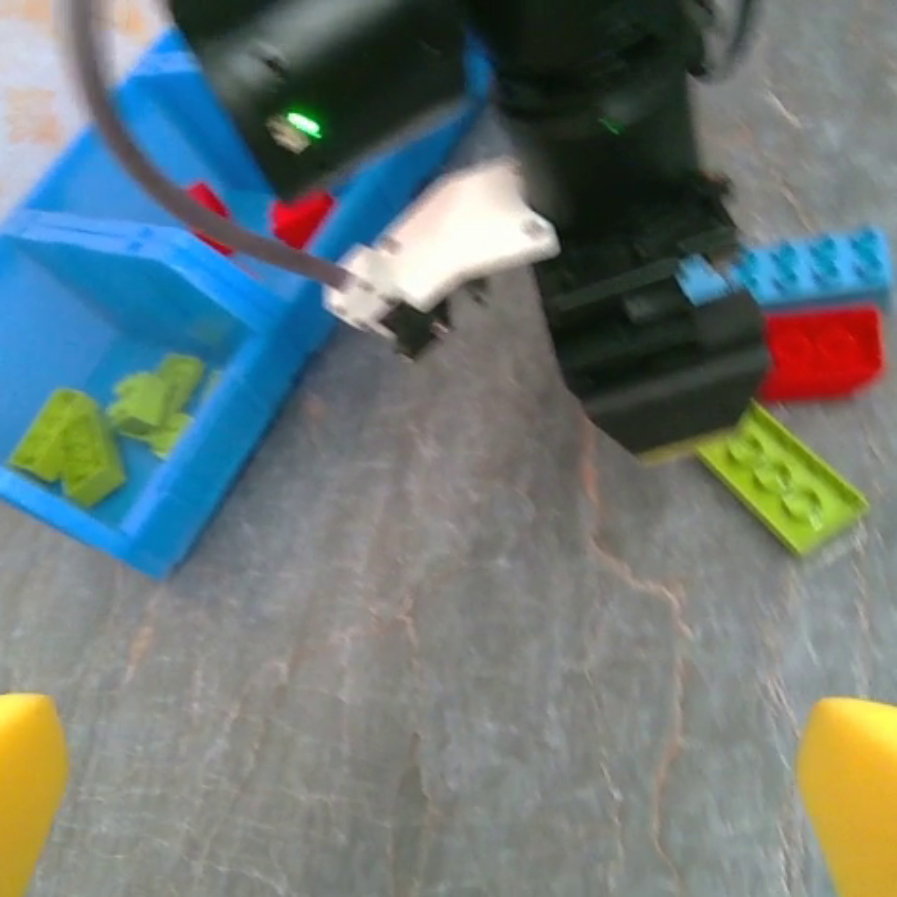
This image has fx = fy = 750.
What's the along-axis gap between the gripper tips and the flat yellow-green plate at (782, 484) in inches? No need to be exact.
8 in

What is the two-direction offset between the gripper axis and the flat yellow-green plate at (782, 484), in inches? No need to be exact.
6 in right and 3 in down

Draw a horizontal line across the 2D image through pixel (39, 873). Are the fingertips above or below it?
above

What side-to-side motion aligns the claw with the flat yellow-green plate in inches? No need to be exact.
6 in right

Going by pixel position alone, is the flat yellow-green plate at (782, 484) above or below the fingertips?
above

